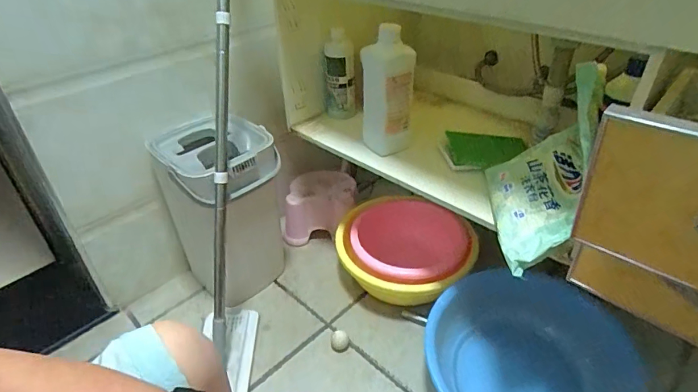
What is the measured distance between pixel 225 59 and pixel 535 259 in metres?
0.603

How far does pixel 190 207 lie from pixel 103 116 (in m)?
0.266

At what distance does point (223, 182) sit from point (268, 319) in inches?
14.73

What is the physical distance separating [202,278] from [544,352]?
78.8 centimetres

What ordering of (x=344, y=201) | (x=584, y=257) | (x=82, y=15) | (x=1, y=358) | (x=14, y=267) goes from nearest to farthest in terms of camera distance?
1. (x=1, y=358)
2. (x=584, y=257)
3. (x=82, y=15)
4. (x=344, y=201)
5. (x=14, y=267)

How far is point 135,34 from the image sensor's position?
0.830 m

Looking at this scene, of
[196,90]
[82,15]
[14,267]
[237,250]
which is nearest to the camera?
[82,15]

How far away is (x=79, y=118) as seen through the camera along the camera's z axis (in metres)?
0.772

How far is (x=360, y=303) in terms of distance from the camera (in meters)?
1.038

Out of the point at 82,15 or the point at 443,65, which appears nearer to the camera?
the point at 82,15

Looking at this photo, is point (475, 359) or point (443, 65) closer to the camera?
point (475, 359)

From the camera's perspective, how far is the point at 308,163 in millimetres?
1200

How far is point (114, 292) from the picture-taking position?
1.031 meters

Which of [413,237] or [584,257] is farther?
[413,237]

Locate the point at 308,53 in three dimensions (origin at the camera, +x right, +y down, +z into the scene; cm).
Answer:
(-8.5, -30.2, 92.4)

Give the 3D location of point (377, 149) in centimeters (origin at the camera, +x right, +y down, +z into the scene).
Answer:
(5.7, -9.5, 88.7)

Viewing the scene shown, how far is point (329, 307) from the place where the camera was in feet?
3.445

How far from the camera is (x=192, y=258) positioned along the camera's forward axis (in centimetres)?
106.4

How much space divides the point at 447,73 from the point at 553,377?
72.3 cm

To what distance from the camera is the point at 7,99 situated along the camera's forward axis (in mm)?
726

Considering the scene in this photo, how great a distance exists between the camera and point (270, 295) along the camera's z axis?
106.6 centimetres

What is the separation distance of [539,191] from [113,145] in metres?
0.758

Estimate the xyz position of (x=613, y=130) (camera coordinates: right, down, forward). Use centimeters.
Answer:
(23.8, -5.9, 39.5)
